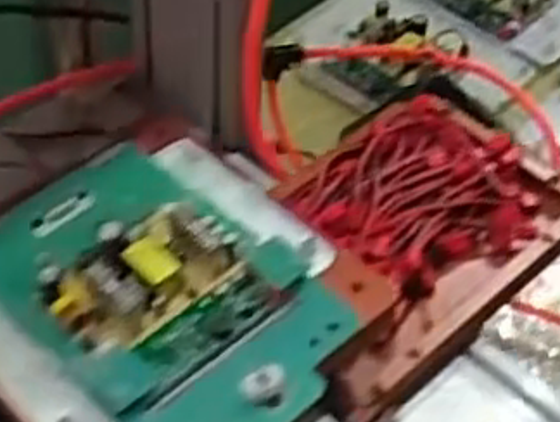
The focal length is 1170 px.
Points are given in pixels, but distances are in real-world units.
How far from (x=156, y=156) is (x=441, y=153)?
0.587ft

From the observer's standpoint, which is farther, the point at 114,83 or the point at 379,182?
the point at 114,83

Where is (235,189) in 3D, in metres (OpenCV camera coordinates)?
(-0.025, -0.012, 0.663)

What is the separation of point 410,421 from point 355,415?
3.0 cm

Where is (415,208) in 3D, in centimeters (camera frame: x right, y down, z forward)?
(7.9, -0.2, 69.6)

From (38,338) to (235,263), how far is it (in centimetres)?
10.9

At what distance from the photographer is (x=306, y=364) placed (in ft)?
1.926

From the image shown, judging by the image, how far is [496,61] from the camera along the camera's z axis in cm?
99.0

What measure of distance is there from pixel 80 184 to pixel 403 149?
20.4cm

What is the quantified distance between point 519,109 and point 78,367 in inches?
19.99

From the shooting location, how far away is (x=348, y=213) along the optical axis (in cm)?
68.7

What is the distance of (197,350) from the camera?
0.585 metres

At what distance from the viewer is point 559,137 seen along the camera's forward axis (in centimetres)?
92.8

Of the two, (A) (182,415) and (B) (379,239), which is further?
(B) (379,239)

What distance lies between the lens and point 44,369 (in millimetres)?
575

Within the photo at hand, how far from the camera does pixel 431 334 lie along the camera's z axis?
2.120 ft

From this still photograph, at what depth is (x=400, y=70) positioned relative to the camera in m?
0.981

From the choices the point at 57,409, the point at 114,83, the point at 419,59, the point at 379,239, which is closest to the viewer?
the point at 57,409

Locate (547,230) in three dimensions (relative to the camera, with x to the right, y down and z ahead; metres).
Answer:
(0.156, 0.011, 0.709)

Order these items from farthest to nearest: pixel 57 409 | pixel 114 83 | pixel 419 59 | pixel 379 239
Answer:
pixel 419 59 > pixel 114 83 > pixel 379 239 > pixel 57 409

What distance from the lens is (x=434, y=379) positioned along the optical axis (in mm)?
656

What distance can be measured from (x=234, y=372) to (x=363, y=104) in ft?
1.522

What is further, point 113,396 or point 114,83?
point 114,83
